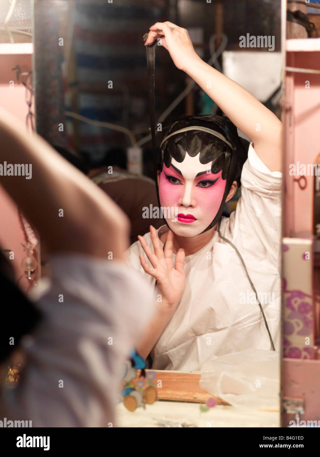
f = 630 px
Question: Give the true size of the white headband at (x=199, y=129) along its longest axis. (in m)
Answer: Around 0.18 metres.

